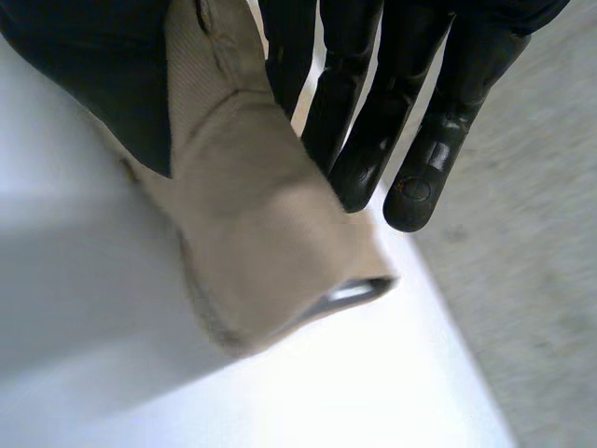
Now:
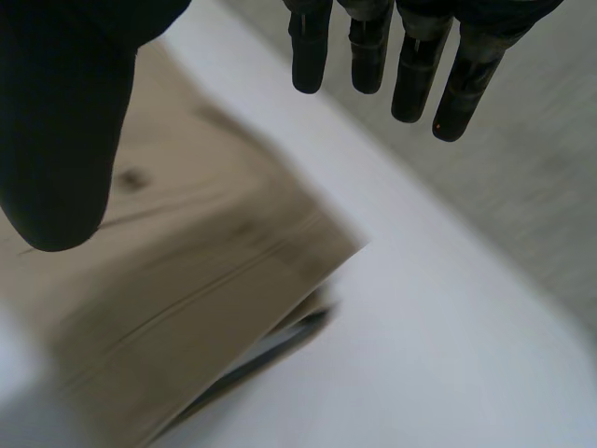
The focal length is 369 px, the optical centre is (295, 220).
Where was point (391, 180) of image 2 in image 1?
[410, 276]
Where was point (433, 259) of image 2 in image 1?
[429, 374]
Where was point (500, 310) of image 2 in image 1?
out of view
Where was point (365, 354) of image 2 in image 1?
out of view
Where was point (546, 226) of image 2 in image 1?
[545, 380]
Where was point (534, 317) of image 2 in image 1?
out of view
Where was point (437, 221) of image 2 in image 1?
[440, 334]
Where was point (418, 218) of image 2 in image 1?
[425, 325]
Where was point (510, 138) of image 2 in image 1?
[540, 282]
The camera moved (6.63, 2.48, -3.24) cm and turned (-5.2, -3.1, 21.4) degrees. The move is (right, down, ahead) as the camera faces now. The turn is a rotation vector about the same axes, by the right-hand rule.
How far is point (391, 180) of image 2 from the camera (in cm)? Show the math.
Same point in image 1: (410, 276)
Lens distortion: small
With the camera's turn undone = (410, 276) rotated by (5.2, 3.1, -21.4) degrees = (438, 194)
Shift in x = 438 - 391 = 47 px
Pixels from centre = 438 - 295 = 143 px
Depth = (focal length * move right - pixels from centre * move ahead) / shift = (369 * 6.63 - 143 * (-3.24)) / 47 = (2446.47 - (-463.32)) / 47 = 2909.79 / 47 = 61.9 cm
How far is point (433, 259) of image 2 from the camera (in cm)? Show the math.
Same point in image 1: (429, 374)
Lens distortion: small
With the camera's turn undone = (429, 374) rotated by (5.2, 3.1, -21.4) degrees = (489, 278)
Shift in x = 489 - 433 = 56 px
Pixels from centre = 489 - 295 = 194 px
Depth = (focal length * move right - pixels from centre * move ahead) / shift = (369 * 6.63 - 194 * (-3.24)) / 56 = (2446.47 - (-628.56)) / 56 = 3075.03 / 56 = 54.9 cm
